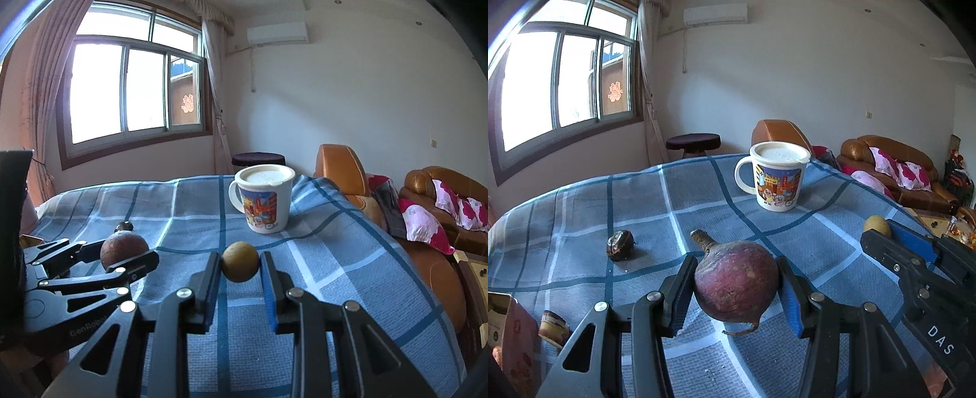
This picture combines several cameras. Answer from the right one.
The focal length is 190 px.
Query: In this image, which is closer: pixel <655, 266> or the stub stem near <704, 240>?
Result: The stub stem near <704, 240> is closer.
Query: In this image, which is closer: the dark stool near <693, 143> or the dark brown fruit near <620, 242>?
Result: The dark brown fruit is closer.
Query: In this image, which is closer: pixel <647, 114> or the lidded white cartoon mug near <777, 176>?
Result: The lidded white cartoon mug near <777, 176> is closer.
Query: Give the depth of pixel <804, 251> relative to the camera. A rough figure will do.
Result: 22 centimeters or so.
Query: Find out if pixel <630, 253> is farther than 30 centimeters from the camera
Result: No.
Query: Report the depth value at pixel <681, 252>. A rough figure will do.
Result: The depth is 22 centimeters.
